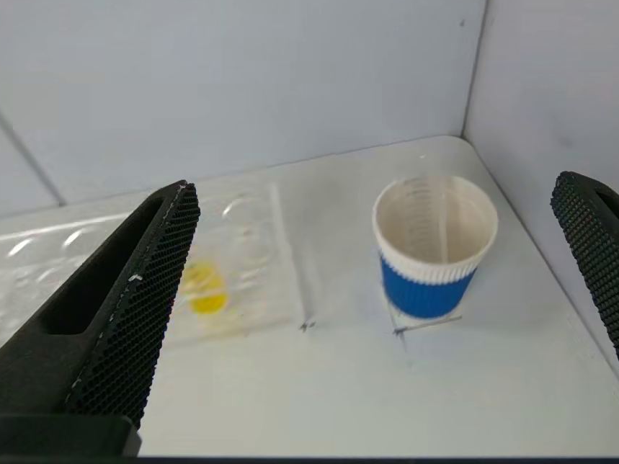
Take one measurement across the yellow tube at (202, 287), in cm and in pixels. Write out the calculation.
True size ≈ 3.8 cm
Endpoints: (195, 262), (211, 314)
Size in the image = √((211 − 195)² + (314 − 262)²) = 54 px
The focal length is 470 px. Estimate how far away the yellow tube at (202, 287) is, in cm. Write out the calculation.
Distance = focal length × true size / size in the image = 470 × 3.8 / 54 = 33.1 cm
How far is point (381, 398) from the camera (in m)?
0.313
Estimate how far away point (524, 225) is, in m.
0.401
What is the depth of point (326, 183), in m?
0.447
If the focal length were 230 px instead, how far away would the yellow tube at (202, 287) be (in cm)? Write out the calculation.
Distance = focal length × true size / size in the image = 230 × 3.8 / 54 = 16.2 cm
